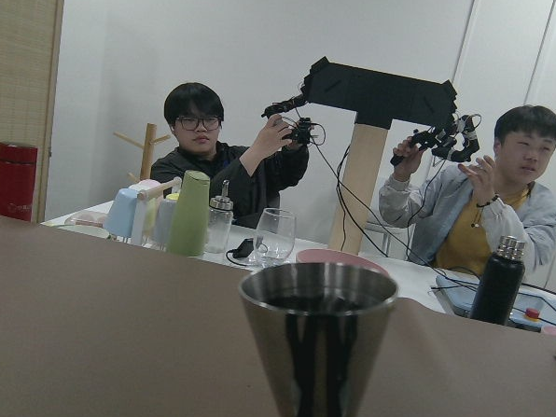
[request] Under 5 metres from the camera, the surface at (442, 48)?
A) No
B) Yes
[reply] B) Yes
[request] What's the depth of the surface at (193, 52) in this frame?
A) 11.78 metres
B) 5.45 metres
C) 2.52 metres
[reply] C) 2.52 metres
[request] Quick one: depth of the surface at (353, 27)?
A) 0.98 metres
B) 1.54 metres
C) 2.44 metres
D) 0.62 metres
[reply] C) 2.44 metres
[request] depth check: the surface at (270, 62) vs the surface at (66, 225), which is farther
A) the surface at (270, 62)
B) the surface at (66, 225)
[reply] A) the surface at (270, 62)
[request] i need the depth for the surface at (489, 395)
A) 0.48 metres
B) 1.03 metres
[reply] A) 0.48 metres
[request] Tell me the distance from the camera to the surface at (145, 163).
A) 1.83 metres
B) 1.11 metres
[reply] B) 1.11 metres
